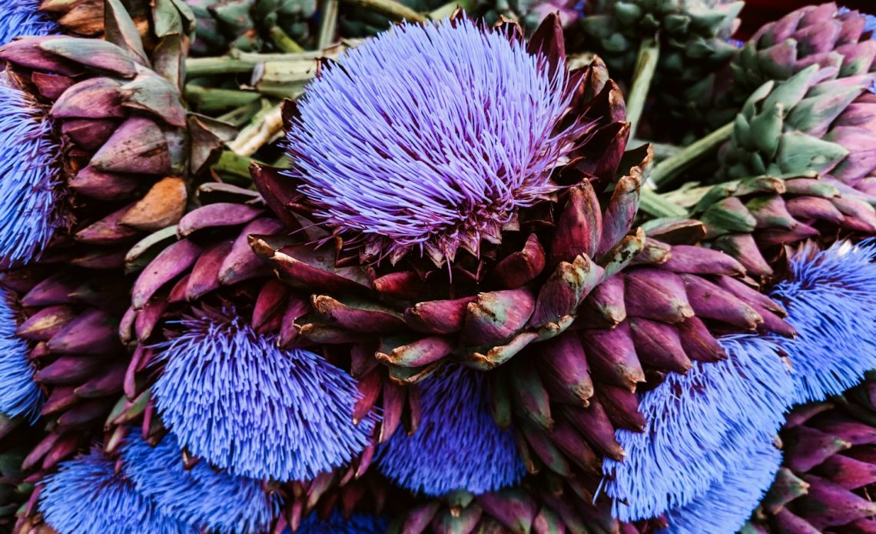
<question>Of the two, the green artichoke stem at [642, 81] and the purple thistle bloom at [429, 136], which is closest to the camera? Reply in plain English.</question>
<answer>In this photo, of the green artichoke stem at [642, 81] and the purple thistle bloom at [429, 136], the one closer to the camera is the purple thistle bloom.</answer>
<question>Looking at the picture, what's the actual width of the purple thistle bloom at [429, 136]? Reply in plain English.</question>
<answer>The width of the purple thistle bloom at [429, 136] is 8.6 centimeters.</answer>
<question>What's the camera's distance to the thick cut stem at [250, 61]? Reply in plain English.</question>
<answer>In this image, the depth of the thick cut stem at [250, 61] is roughly 37.0 centimeters.</answer>
